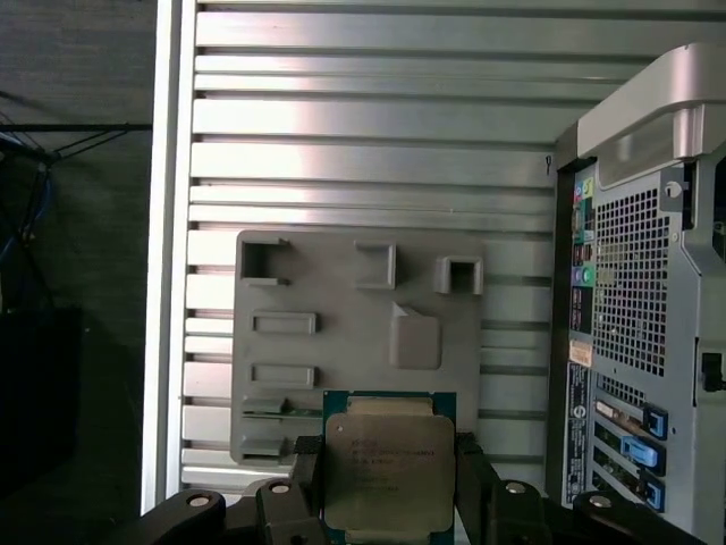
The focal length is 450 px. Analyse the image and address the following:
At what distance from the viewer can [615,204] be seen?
312 mm

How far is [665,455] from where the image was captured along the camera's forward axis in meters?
0.247

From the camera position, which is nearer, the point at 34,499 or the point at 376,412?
the point at 376,412

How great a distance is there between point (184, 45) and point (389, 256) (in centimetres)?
27.3

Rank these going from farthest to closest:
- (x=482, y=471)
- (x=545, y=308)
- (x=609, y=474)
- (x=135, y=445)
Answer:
(x=135, y=445) → (x=545, y=308) → (x=609, y=474) → (x=482, y=471)

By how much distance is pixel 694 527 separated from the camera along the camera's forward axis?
227mm

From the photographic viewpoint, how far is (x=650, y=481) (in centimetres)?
25.8

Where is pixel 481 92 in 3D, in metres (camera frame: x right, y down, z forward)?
(0.108, -0.165, 0.400)

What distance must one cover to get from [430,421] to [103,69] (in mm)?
1521

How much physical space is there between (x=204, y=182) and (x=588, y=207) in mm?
329

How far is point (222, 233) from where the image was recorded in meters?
0.409

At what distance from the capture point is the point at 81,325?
127.4cm

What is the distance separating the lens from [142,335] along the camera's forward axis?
126.9 cm

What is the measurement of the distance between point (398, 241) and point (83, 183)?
4.065 feet

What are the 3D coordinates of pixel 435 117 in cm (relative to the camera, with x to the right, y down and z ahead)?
(6.6, -14.3, 40.1)

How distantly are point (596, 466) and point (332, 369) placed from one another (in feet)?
0.758

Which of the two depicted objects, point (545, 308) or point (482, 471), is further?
point (545, 308)

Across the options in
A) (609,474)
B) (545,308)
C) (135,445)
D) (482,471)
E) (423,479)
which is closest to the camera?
(482,471)

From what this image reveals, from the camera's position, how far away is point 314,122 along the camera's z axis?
0.405 metres

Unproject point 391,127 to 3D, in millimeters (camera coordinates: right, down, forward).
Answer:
(28, -134, 403)

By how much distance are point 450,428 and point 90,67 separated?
5.089 ft

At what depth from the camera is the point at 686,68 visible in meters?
0.229

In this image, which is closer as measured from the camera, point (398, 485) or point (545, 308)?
point (398, 485)
